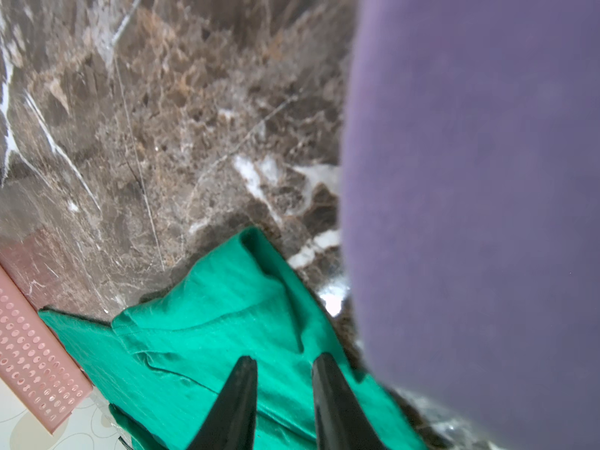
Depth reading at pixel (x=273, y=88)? It's about 7.0 centimeters away.
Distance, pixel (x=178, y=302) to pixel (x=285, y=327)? Just about 6.6 centimeters.
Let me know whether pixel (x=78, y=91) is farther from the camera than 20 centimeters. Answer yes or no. No
